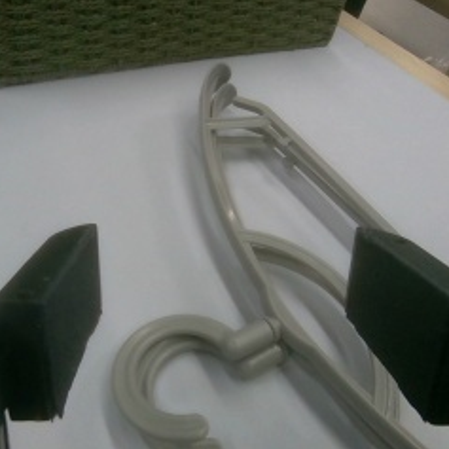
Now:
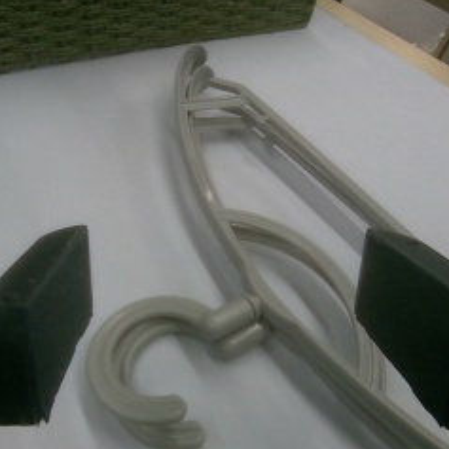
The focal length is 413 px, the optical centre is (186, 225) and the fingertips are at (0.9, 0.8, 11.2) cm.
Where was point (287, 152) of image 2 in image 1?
[306, 173]
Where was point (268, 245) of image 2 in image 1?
[287, 267]
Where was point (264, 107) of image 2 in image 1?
[286, 128]
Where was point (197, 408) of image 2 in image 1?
[217, 427]
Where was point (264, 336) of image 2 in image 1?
[281, 357]
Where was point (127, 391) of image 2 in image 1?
[150, 407]
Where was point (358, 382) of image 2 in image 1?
[370, 405]
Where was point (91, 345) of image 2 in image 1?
[116, 360]
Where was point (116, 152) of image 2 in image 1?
[140, 166]
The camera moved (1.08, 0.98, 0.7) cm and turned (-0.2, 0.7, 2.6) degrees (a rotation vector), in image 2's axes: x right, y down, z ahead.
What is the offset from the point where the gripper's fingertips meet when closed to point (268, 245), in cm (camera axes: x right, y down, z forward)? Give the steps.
Same point in image 1: (287, 267)
Lens distortion: small
Corrected for the turn = (287, 267) rotated by (0.2, -0.7, -2.6) degrees = (283, 261)
Parallax in y = 261 - 245 = 16 px
Pixels from centre = 261 - 225 = 36 px
Depth = (focal length × move down - pixels from centre × move ahead) / parallax = (413 × 0.98 - 36 × 0.7) / 16 = (404.74 - 25.2) / 16 = 379.54 / 16 = 23.7 cm
Right of the camera = (x - centre x) × depth / focal length = (268 - 186) × 23.7 / 413 = 4.7 cm
Down from the camera = (y - centre y) × depth / focal length = (245 - 225) × 23.7 / 413 = 1.1 cm
From the fingertips = (right, down, depth) - fingertips = (4.7, 1.1, 23.7) - (0.9, 0.8, 11.2) = (3.8, 0.3, 12.5) cm
Between the fingers? no
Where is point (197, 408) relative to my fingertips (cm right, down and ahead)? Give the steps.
Same point in image 1: (217, 427)
Lens distortion: small
Corrected for the turn = (217, 427) rotated by (0.2, -0.7, -2.6) degrees = (221, 424)
Parallax in x = 221 - 197 = 24 px
Pixels from centre = 221 - 186 = 35 px
Depth = (focal length × move right - pixels from centre × move ahead) / parallax = (413 × 1.08 - 35 × 0.7) / 24 = (446.04 - 24.5) / 24 = 421.54 / 24 = 17.6 cm
Right of the camera = (x - centre x) × depth / focal length = (197 - 186) × 17.6 / 413 = 0.5 cm
Down from the camera = (y - centre y) × depth / focal length = (408 - 225) × 17.6 / 413 = 7.8 cm
From the fingertips = (right, down, depth) - fingertips = (0.5, 7.8, 17.6) - (0.9, 0.8, 11.2) = (-0.4, 7.0, 6.4) cm
Between the fingers? no
